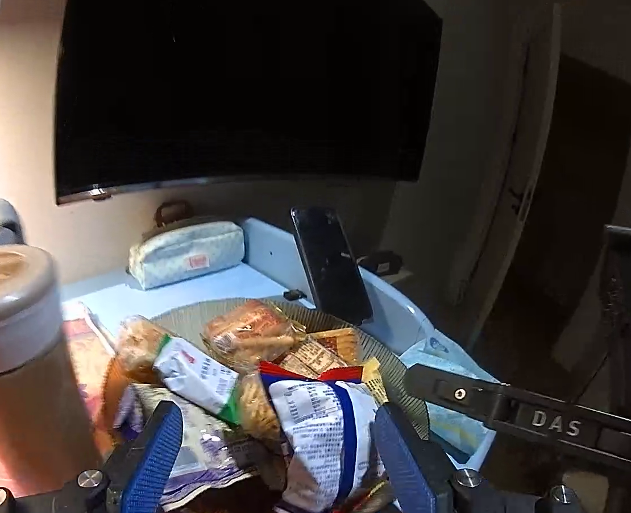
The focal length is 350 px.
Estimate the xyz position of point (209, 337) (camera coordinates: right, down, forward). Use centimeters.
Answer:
(-9.9, 7.5, 31.0)

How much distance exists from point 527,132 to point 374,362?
1860mm

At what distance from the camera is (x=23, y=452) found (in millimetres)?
107

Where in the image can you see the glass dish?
(394,367)

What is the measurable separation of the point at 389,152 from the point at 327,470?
0.805 meters

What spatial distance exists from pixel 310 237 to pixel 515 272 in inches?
63.80

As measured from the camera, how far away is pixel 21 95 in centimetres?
30.4

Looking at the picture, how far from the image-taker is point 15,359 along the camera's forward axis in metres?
0.096

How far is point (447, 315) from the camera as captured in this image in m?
2.149

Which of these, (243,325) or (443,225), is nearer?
(243,325)

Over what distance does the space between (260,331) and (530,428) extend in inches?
9.47

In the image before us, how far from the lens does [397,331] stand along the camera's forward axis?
1.493 feet

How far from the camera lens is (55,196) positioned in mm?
325

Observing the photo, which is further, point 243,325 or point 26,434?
point 243,325

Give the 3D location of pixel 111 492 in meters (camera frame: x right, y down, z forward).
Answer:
(-0.047, 0.054, 0.058)

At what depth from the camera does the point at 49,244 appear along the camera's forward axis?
41.5 centimetres

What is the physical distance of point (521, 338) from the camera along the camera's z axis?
176.6cm

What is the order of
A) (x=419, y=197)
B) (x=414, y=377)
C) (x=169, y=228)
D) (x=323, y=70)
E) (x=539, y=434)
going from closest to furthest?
(x=539, y=434) < (x=414, y=377) < (x=169, y=228) < (x=323, y=70) < (x=419, y=197)
